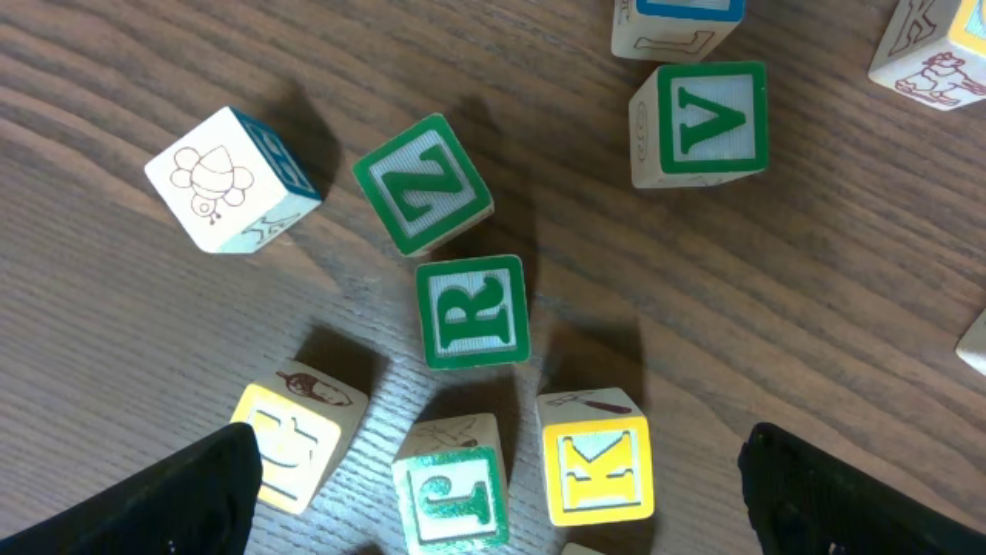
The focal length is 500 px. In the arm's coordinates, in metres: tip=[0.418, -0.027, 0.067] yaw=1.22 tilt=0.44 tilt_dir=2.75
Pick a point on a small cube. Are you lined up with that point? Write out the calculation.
Small cube: pixel (227, 178)
Spot straight below the gripper: (489, 372)
Error right in the picture ~ -0.073 m
Error up in the picture ~ 0.060 m
Picture right, in the arm's axes = (cos(yaw), sin(yaw)) = (cos(1.22), sin(1.22)) = (0.344, 0.939)
Picture up, in the arm's axes = (-sin(yaw), cos(yaw)) = (-0.939, 0.344)
Move = error right * picture right + error up * picture up = -0.073 * (0.344, 0.939) + 0.060 * (-0.939, 0.344) = (-0.081, -0.048) m
Goal = tip + move = (0.418, -0.027) + (-0.081, -0.048) = (0.337, -0.075) m
Length of the move = sqrt((-0.081)**2 + (-0.048)**2) = 0.094 m
Lined up (within 0.02 m)? 0.094 >= 0.02, so no
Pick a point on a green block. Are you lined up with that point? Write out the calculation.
Green block: pixel (470, 290)
Spot straight below the gripper: (489, 372)
Error right in the picture ~ -0.005 m
Error up in the picture ~ 0.029 m
Picture right, in the arm's axes = (cos(yaw), sin(yaw)) = (cos(1.22), sin(1.22)) = (0.344, 0.939)
Picture up, in the arm's axes = (-sin(yaw), cos(yaw)) = (-0.939, 0.344)
Move = error right * picture right + error up * picture up = -0.005 * (0.344, 0.939) + 0.029 * (-0.939, 0.344) = (-0.029, 0.005) m
Goal = tip + move = (0.418, -0.027) + (-0.029, 0.005) = (0.389, -0.022) m
Length of the move = sqrt((-0.029)**2 + 0.005**2) = 0.029 m
Lined up (within 0.02 m)? 0.029 >= 0.02, so no
